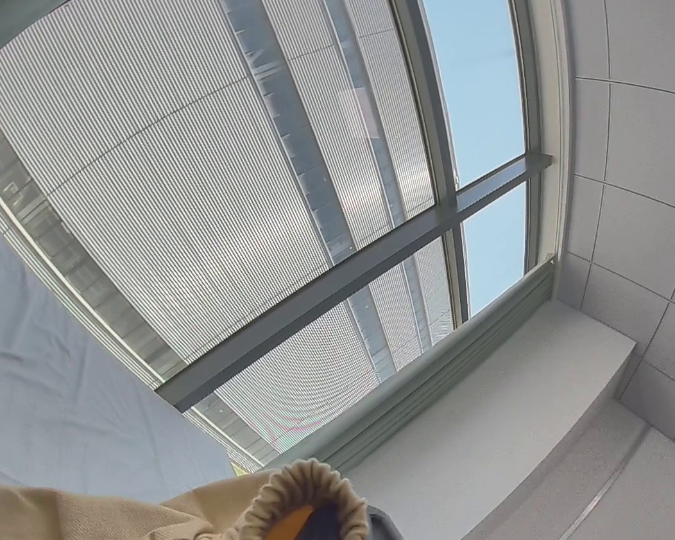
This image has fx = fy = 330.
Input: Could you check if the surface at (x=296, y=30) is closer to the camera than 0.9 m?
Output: No.
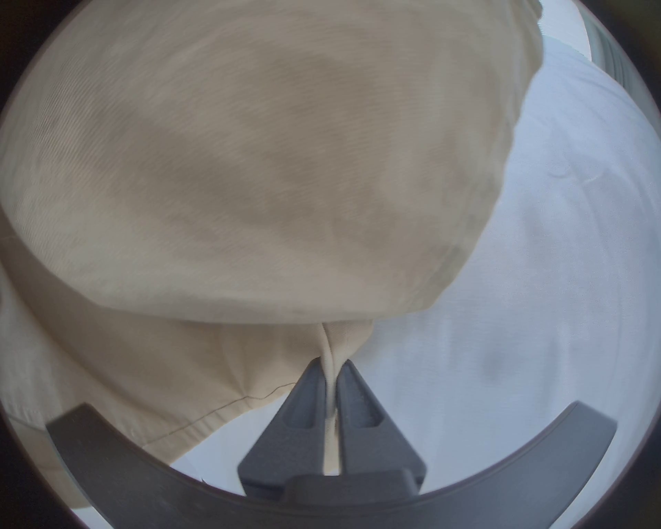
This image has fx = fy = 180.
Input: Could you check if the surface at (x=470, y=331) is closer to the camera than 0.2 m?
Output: Yes.
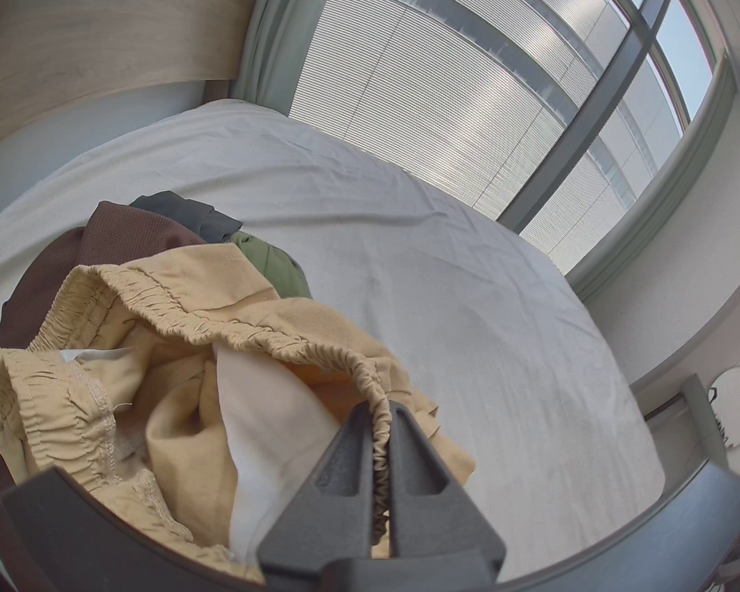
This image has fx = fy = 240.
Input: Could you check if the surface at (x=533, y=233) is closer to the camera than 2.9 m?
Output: Yes.
